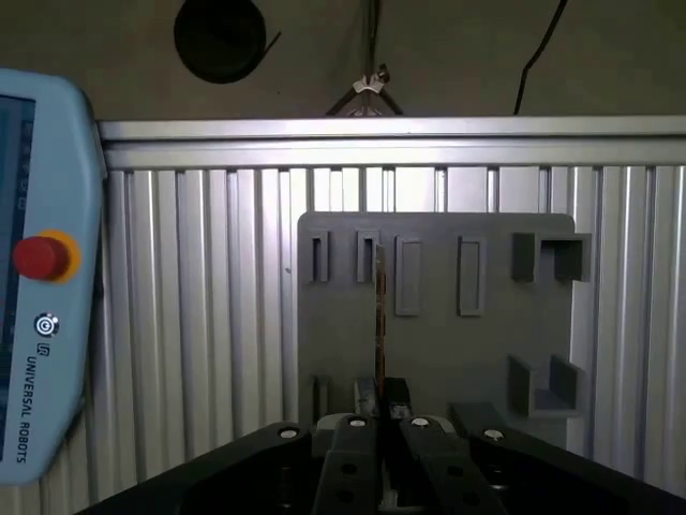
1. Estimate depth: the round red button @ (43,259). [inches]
About 10.8in
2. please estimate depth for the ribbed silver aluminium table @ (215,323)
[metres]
About 0.329m
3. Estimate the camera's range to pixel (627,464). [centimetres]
About 33.1cm
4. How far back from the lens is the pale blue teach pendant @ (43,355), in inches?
About 11.7in
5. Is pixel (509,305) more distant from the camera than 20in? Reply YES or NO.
NO
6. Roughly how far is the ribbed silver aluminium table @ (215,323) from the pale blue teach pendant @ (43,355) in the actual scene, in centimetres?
About 12.0cm
